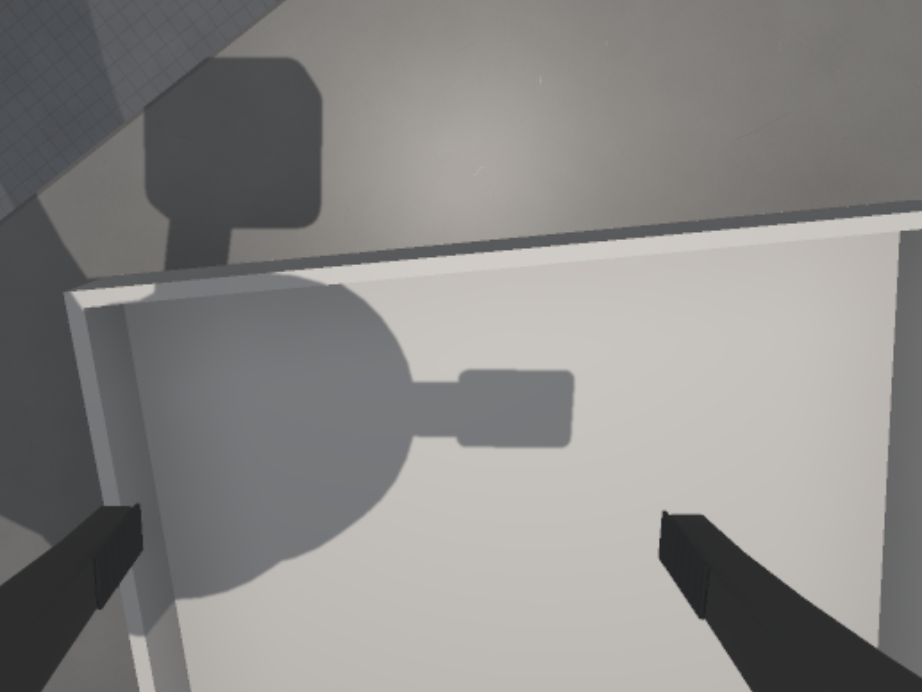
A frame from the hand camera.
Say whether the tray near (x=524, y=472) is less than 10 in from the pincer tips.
yep
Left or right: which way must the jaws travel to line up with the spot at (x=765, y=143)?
right
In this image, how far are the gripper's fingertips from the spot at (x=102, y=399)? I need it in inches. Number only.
5.4
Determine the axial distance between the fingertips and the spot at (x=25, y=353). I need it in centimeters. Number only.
12.8
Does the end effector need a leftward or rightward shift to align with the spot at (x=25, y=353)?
left
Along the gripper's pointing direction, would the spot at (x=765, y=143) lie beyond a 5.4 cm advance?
yep
